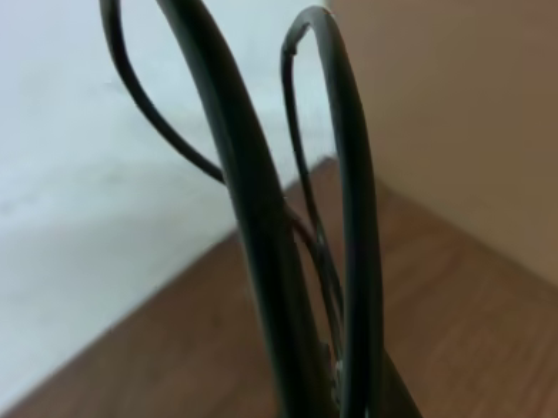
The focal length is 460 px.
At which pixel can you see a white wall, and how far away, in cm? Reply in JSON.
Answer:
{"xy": [54, 140], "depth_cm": 26.5}

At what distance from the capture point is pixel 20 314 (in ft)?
0.99

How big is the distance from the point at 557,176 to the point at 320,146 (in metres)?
0.21

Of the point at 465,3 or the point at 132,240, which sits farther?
the point at 132,240

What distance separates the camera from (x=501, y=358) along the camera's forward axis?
29.3 centimetres

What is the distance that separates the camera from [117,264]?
1.101 feet

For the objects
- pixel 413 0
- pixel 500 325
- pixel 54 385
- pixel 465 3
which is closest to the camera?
pixel 465 3

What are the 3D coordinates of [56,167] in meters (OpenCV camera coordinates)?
(-0.122, -0.023, 0.273)

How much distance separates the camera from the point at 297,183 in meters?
0.43

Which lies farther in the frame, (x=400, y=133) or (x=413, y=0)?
(x=400, y=133)

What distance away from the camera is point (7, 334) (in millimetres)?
301

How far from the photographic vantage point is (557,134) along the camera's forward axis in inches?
9.92

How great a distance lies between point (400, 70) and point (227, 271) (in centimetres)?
20.2

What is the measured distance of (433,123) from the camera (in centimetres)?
32.1

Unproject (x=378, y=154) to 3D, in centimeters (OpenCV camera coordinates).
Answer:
(8.6, -4.6, 38.9)

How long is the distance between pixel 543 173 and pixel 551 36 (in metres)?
0.09

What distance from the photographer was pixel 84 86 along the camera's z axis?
262 millimetres

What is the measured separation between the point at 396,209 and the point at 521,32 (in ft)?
0.61
